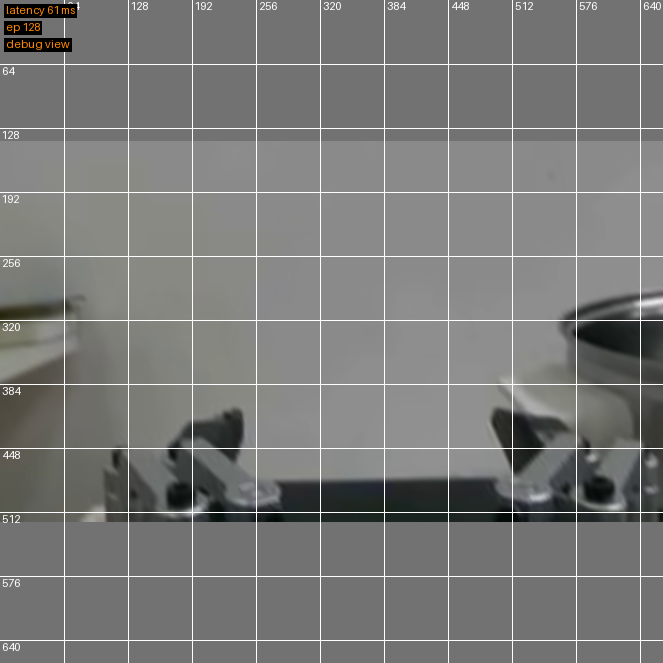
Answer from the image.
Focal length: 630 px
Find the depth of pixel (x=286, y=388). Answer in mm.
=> 699 mm
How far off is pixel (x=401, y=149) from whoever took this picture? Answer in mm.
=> 643 mm
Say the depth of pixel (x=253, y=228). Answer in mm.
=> 667 mm
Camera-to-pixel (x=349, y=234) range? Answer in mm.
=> 662 mm
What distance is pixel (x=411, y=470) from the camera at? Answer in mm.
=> 713 mm
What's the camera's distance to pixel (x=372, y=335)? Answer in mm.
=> 682 mm
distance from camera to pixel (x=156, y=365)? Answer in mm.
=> 700 mm
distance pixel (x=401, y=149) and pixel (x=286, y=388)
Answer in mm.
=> 285 mm
